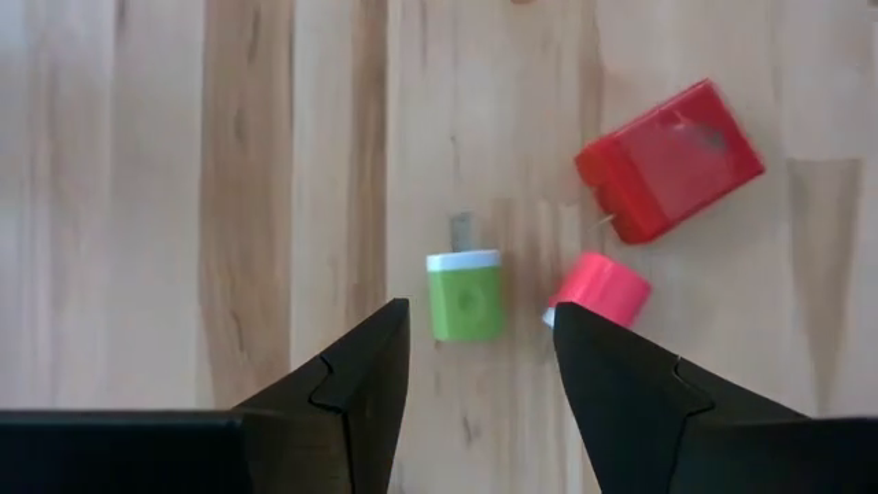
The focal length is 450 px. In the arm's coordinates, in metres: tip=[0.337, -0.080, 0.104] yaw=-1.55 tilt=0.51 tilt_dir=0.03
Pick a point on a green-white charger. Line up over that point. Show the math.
Green-white charger: at (465, 291)
Going straight down, the gripper lands at: (470, 327)
Error right in the image ≈ -0.002 m
Error up in the image ≈ 0.014 m
Image right, in the arm's axes = (cos(yaw), sin(yaw)) = (cos(-1.55), sin(-1.55)) = (0.021, -1.000)
Image up, in the arm's axes = (-sin(yaw), cos(yaw)) = (1.000, 0.021)
Move = error right × image right + error up × image up = -0.002 × (0.021, -1.000) + 0.014 × (1.000, 0.021) = (0.014, 0.002) m
Goal = tip + move = (0.337, -0.080) + (0.014, 0.002) = (0.351, -0.078) m
Distance to move = √(0.014² + 0.002²) = 0.014 m
Already lined up (within 0.02 m)? 0.014 < 0.02, so yes
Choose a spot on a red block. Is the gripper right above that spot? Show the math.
Red block: at (668, 159)
Going straight down, the gripper lands at: (470, 327)
Error right in the image ≈ 0.079 m
Error up in the image ≈ 0.064 m
Image right, in the arm's axes = (cos(yaw), sin(yaw)) = (cos(-1.55), sin(-1.55)) = (0.021, -1.000)
Image up, in the arm's axes = (-sin(yaw), cos(yaw)) = (1.000, 0.021)
Move = error right × image right + error up × image up = 0.079 × (0.021, -1.000) + 0.064 × (1.000, 0.021) = (0.066, -0.078) m
Goal = tip + move = (0.337, -0.080) + (0.066, -0.078) = (0.403, -0.158) m
Distance to move = √(0.066² + (-0.078)²) = 0.102 m
Lined up (within 0.02 m)? 0.102 ≥ 0.02, so no
